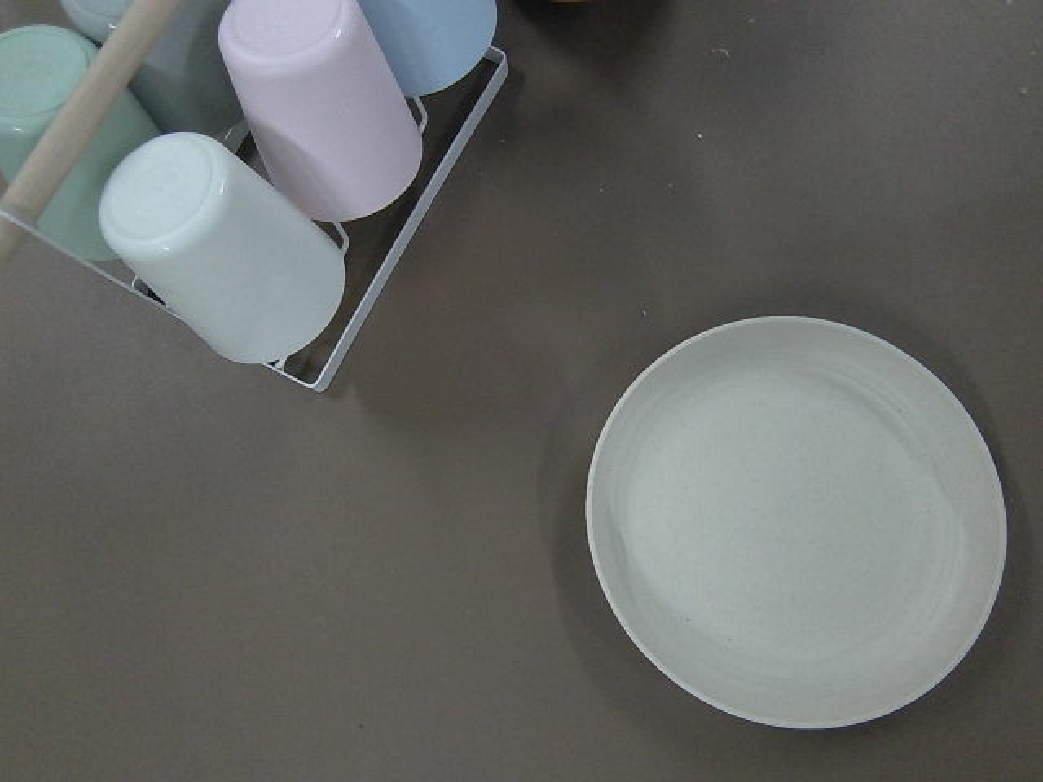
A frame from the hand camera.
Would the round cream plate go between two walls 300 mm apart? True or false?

true

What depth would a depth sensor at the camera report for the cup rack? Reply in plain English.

Close to 434 mm.

